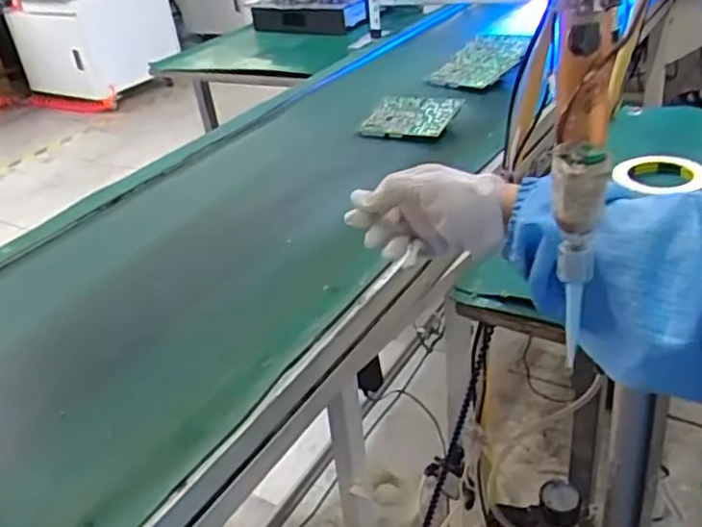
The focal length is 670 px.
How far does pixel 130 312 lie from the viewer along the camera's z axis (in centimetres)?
65.0

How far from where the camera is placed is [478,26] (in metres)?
1.53

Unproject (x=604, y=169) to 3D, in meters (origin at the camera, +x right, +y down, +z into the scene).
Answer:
(0.125, -0.046, 0.330)

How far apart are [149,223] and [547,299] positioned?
51.4 cm

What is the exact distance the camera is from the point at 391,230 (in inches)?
22.56

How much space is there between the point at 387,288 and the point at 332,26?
1.34 metres

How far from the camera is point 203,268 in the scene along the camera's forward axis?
70.4cm

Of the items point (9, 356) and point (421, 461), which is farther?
point (421, 461)

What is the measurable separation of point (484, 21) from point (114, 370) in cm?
124.2

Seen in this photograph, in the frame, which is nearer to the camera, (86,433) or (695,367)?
(695,367)

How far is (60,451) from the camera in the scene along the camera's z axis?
527mm

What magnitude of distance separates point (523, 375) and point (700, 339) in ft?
3.94

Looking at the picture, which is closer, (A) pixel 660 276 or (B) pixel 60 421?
(A) pixel 660 276

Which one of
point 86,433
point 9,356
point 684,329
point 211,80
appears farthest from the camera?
point 211,80

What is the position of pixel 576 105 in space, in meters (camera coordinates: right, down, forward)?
(0.113, -0.079, 0.336)

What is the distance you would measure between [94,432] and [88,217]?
0.40m

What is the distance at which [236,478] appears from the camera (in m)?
0.50

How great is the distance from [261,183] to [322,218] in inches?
4.88

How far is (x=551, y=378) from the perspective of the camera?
1578mm

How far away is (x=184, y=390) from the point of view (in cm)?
53.7

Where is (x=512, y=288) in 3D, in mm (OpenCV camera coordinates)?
(166, 26, 690)

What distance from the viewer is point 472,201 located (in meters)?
0.52

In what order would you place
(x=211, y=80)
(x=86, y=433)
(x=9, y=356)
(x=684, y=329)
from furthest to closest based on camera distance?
1. (x=211, y=80)
2. (x=9, y=356)
3. (x=86, y=433)
4. (x=684, y=329)
